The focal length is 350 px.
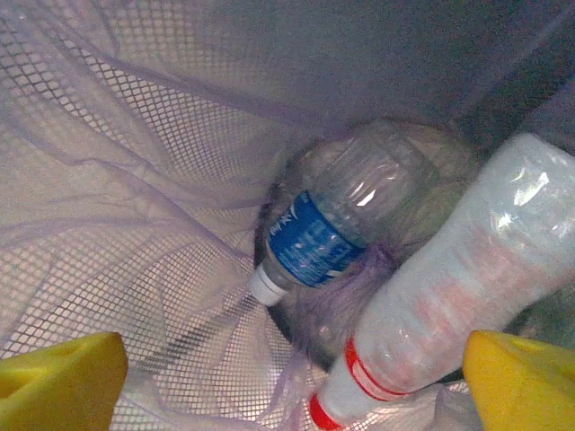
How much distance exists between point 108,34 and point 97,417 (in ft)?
0.351

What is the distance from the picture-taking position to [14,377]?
7.1 cm

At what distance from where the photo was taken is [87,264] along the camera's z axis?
0.502ft

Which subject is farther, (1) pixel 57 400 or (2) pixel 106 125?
(2) pixel 106 125

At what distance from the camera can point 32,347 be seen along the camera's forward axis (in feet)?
0.438

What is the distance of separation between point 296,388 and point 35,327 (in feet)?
0.602

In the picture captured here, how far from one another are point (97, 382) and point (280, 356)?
8.44 inches

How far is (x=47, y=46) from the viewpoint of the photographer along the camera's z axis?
100mm

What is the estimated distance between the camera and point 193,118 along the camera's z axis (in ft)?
0.523

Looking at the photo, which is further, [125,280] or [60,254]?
[125,280]

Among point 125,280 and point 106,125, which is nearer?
point 106,125

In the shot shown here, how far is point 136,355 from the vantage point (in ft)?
0.577

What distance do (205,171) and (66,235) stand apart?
0.245 ft

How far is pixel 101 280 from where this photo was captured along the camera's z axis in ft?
0.527

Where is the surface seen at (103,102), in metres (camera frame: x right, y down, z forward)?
(-0.067, -0.042, 0.126)

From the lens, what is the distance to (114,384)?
3.49 inches

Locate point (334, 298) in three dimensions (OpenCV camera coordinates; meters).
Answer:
(0.039, 0.068, 0.301)
